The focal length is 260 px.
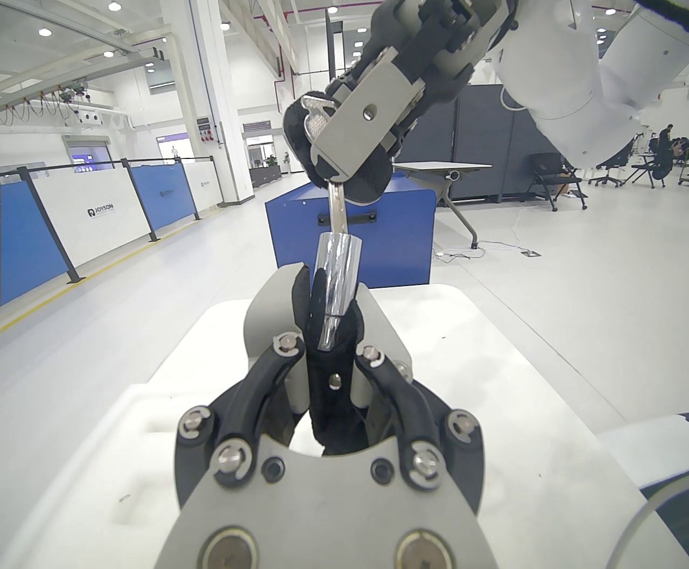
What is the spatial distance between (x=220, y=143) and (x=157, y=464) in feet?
20.202

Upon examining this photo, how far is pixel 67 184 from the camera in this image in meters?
2.930

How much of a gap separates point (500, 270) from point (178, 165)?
5347 millimetres

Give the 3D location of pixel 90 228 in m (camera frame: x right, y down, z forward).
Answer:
(-3.121, -0.794, 3.188)

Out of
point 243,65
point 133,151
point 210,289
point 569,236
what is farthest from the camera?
point 243,65

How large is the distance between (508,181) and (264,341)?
5.038 m

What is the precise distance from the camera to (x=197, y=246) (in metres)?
3.416

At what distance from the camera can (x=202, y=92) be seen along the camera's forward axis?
4636 mm

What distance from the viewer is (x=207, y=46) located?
13.827 feet

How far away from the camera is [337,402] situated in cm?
10.6

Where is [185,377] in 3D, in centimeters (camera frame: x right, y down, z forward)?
(-23.7, 14.5, 41.7)

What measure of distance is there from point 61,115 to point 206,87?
9.014ft

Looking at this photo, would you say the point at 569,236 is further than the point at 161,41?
No

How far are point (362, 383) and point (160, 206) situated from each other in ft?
17.281

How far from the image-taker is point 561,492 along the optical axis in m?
0.220

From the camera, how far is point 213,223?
4532 mm

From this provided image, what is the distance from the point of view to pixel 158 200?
4.204 metres

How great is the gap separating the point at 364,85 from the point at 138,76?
7.925 meters

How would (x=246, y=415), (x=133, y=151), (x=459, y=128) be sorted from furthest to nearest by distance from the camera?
(x=133, y=151), (x=459, y=128), (x=246, y=415)

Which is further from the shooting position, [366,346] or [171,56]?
[171,56]

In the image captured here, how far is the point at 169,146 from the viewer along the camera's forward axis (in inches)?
223.28

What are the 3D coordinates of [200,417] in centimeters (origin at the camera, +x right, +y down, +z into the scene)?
(-3.6, 3.6, 7.1)

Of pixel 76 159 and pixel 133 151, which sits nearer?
pixel 76 159
